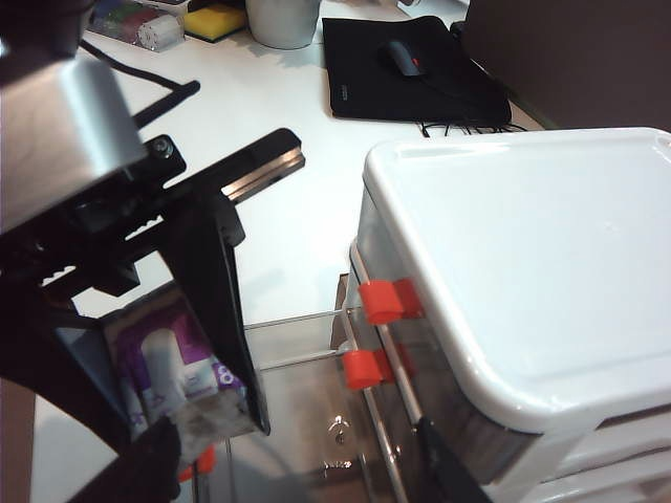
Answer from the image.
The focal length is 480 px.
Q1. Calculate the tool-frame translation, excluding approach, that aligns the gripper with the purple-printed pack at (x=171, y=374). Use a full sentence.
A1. In the tool frame, pointing the fingers straight at the purple-printed pack at (x=171, y=374) calls for a shift of 5.1 cm to the left and 4.1 cm down.

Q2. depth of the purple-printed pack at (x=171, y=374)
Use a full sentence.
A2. The depth of the purple-printed pack at (x=171, y=374) is 16.4 cm.

